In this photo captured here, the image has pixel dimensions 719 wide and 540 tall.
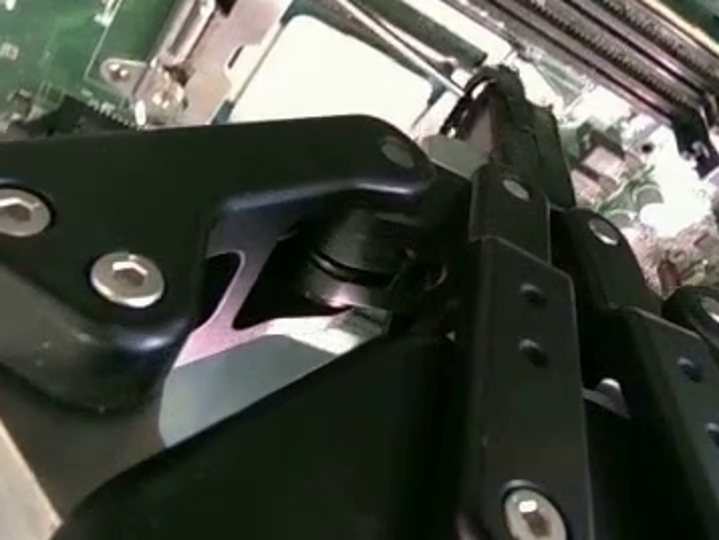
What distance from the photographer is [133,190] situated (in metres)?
0.087

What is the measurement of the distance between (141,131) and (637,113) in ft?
0.474

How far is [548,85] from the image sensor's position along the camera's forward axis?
0.196 m

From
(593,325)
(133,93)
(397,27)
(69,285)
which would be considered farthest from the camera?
(133,93)

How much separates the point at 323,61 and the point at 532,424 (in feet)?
0.435

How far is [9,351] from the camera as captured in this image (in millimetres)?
77

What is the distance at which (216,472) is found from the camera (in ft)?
0.224

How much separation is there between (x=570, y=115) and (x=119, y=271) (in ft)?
0.497

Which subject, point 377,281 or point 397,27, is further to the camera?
point 397,27

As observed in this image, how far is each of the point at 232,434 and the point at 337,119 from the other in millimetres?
56

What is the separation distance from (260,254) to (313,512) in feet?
0.139

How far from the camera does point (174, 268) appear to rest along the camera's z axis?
0.081 metres

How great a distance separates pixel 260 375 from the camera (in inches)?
10.44

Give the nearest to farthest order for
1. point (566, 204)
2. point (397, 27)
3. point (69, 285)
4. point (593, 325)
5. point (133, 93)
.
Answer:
point (69, 285) < point (593, 325) < point (566, 204) < point (397, 27) < point (133, 93)

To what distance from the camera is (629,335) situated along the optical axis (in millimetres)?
97

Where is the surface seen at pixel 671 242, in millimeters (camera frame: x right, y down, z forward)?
(95, -8, 234)

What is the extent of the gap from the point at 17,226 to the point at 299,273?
0.043 m

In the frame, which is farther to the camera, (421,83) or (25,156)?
(421,83)

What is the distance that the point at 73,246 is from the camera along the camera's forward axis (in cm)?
7.8

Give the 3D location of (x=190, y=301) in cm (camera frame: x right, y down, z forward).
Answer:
(-1.6, 0.3, 8.0)

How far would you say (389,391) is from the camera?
82mm

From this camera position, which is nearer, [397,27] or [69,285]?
[69,285]

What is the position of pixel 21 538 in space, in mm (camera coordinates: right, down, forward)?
(-30, 23, 77)
